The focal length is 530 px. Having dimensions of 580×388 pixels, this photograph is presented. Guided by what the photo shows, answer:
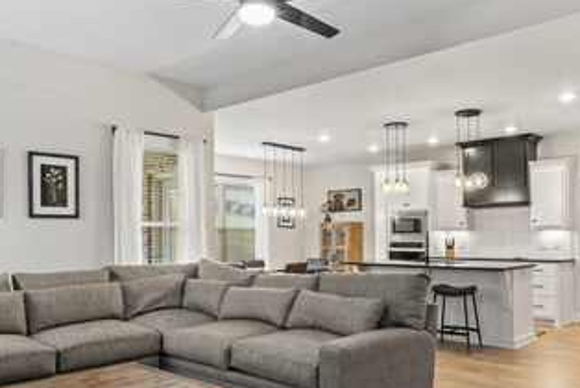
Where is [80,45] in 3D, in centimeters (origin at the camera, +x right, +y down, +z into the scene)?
(-192, -135, 516)

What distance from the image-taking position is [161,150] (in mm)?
6048

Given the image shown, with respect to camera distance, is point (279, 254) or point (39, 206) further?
point (279, 254)

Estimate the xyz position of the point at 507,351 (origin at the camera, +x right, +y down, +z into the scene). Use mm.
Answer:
(2321, 1691, 5333)

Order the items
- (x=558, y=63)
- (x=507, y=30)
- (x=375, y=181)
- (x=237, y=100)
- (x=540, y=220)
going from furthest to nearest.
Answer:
(x=375, y=181), (x=540, y=220), (x=237, y=100), (x=558, y=63), (x=507, y=30)

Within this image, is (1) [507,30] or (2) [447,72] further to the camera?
(2) [447,72]

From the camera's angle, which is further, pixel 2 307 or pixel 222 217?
pixel 222 217

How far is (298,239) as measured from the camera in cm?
1111

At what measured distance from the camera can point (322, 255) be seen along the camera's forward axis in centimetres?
1089

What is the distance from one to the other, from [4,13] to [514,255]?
7.08 metres

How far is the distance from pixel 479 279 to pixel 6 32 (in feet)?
17.3

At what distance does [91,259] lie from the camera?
5.41 metres

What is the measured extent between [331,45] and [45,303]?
131 inches

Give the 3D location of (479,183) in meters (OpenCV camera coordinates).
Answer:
(2.61, -0.12, 7.09)

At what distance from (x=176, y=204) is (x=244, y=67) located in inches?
67.2

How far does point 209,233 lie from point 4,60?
2667mm

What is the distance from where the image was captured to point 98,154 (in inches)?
219

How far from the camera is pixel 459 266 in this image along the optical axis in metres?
5.83

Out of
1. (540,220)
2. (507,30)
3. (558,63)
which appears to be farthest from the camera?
(540,220)

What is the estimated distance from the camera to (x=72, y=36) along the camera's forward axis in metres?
4.94

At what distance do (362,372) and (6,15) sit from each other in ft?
13.0

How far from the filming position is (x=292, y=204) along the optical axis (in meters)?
11.0

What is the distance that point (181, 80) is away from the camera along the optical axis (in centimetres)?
625
